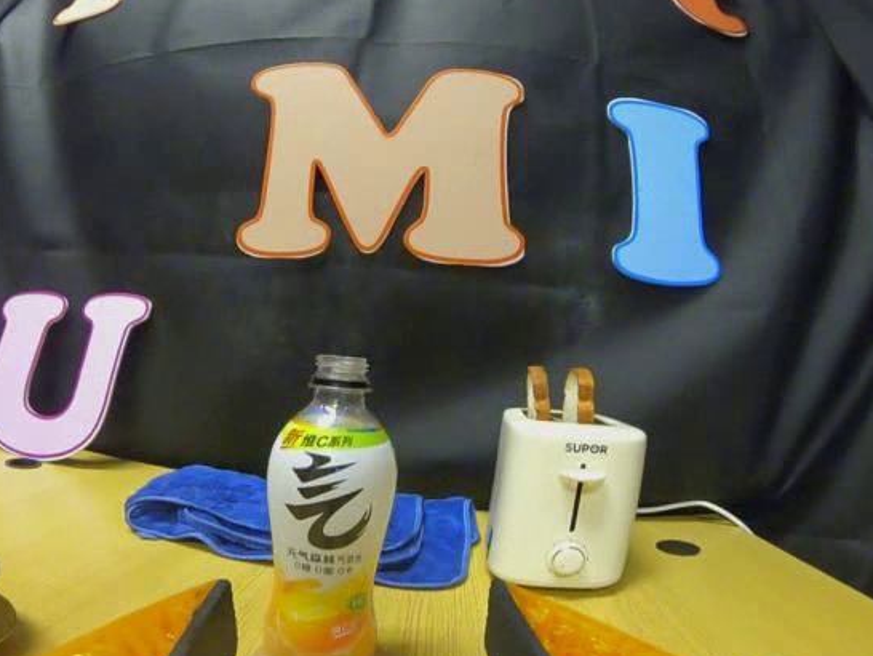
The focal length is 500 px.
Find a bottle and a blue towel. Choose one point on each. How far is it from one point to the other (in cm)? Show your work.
Bottle: pixel (334, 456), depth ≈ 20.1 cm
Blue towel: pixel (200, 504), depth ≈ 42.4 cm
Difference across the image ≈ 17.4 cm
Depth difference = 42.4 - 20.1 = 22.3 cm
Straight-line distance = √(difference across the image² + depth difference²) = √(17.4² + 22.3²) = 28.3 cm
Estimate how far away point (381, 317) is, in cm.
61.1
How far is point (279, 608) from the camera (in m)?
0.214
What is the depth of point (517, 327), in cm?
58.5
